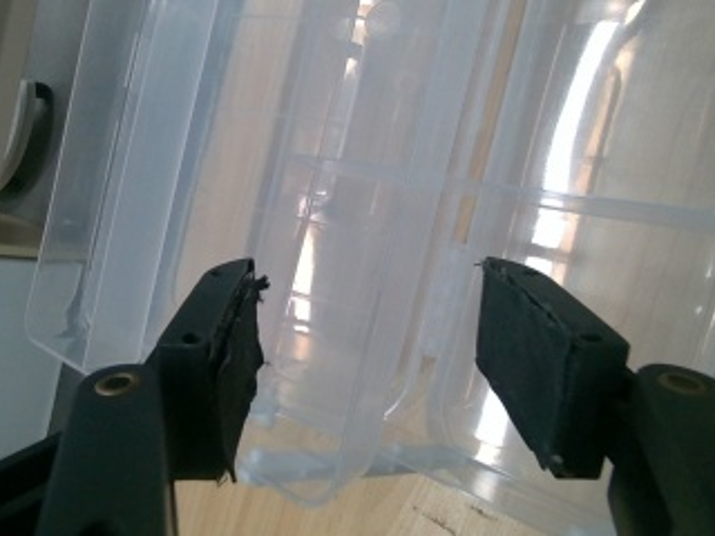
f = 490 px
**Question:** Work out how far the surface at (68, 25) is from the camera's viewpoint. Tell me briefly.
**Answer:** Approximately 58.2in.

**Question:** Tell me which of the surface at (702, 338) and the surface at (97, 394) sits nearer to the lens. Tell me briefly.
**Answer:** The surface at (97, 394).

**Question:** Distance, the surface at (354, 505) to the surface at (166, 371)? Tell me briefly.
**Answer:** I'd say 11.8in.

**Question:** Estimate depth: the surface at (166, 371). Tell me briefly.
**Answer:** That's 2.8in.

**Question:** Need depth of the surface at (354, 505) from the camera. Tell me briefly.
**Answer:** Roughly 13.1in from the viewpoint.

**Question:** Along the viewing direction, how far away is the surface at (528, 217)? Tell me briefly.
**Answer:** That's 11.6in.

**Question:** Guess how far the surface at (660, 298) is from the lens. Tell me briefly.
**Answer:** Approximately 10.4in.

